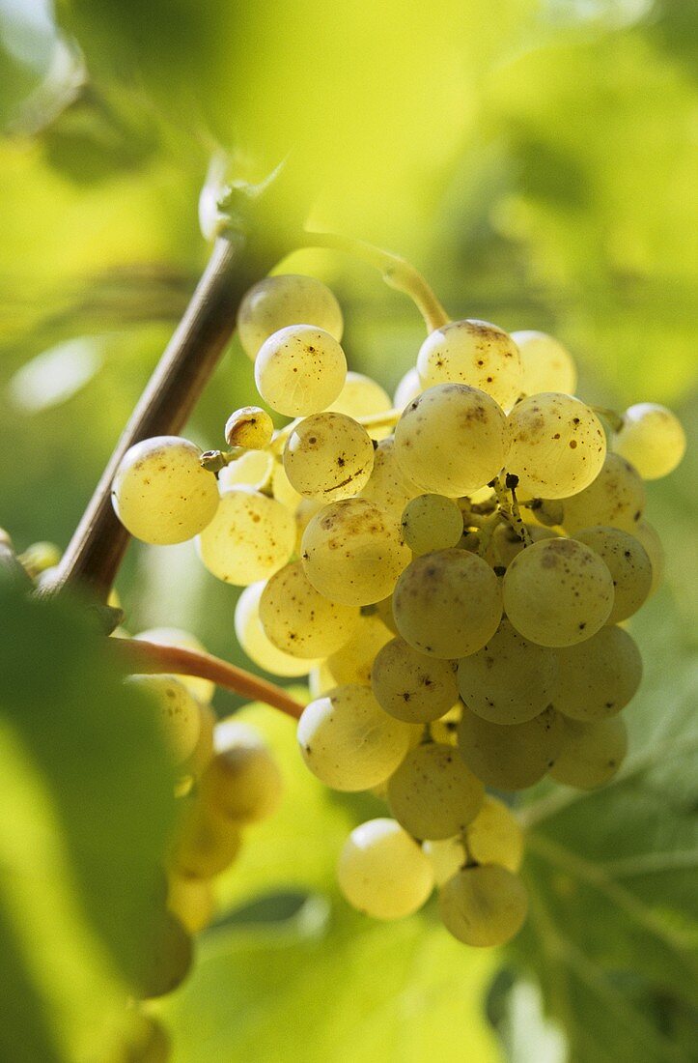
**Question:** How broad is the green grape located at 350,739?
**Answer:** 1.5 centimeters

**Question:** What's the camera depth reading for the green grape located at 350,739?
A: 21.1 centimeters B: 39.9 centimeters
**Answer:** A

